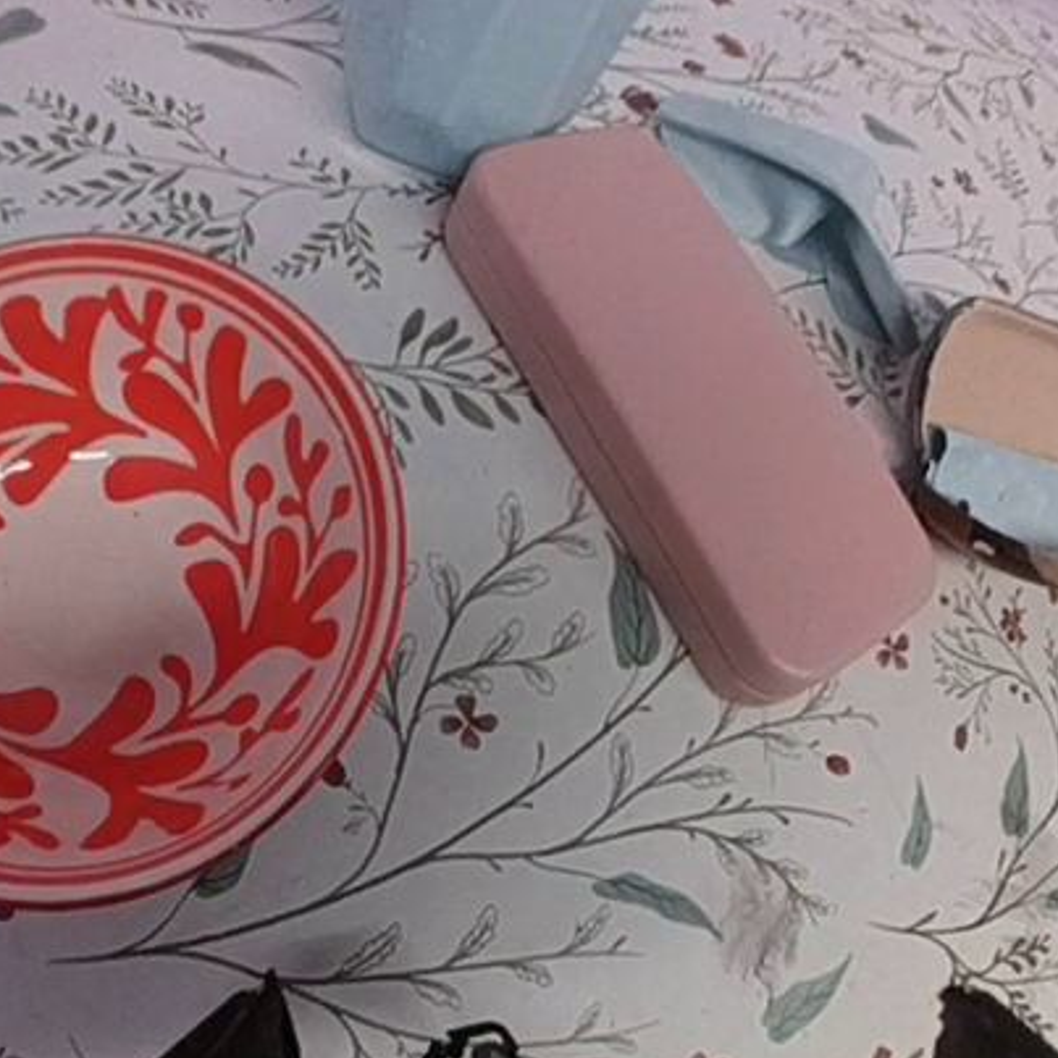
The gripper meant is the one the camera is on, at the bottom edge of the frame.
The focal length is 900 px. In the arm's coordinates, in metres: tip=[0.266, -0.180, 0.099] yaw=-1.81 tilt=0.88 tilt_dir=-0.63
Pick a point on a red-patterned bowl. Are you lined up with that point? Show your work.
Red-patterned bowl: pixel (66, 568)
Going straight down, the gripper lands at: (424, 977)
Offset right in the image ≈ -0.083 m
Offset up in the image ≈ 0.074 m
Image right, in the arm's axes = (cos(yaw), sin(yaw)) = (cos(-1.81), sin(-1.81)) = (-0.237, -0.972)
Image up, in the arm's axes = (-sin(yaw), cos(yaw)) = (0.972, -0.237)
Move = offset right × image right + offset up × image up = -0.083 × (-0.237, -0.972) + 0.074 × (0.972, -0.237) = (0.092, 0.063) m
Goal = tip + move = (0.266, -0.180) + (0.092, 0.063) = (0.358, -0.117) m
Length of the move = √(0.092² + 0.063²) = 0.112 m
Lined up (within 0.02 m)? 0.112 ≥ 0.02, so no
